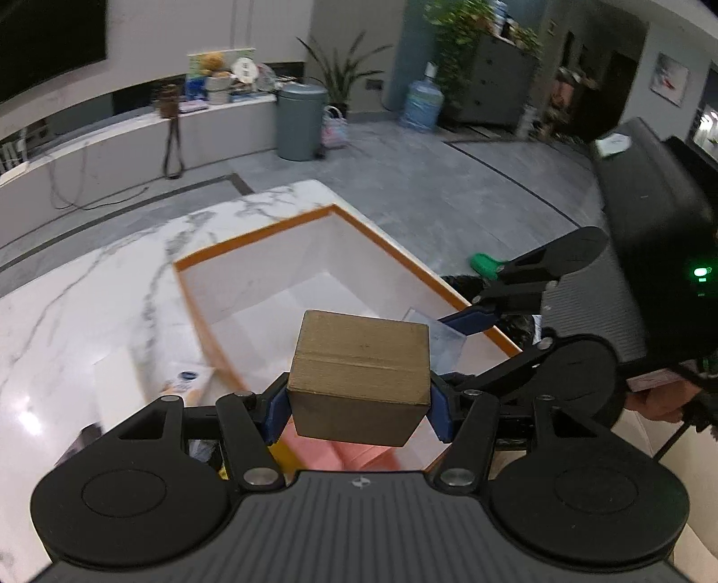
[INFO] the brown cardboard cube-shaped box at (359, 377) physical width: 5.4cm
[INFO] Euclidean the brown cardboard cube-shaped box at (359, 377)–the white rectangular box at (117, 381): 28.7cm
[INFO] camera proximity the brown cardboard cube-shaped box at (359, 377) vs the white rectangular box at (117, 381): The brown cardboard cube-shaped box
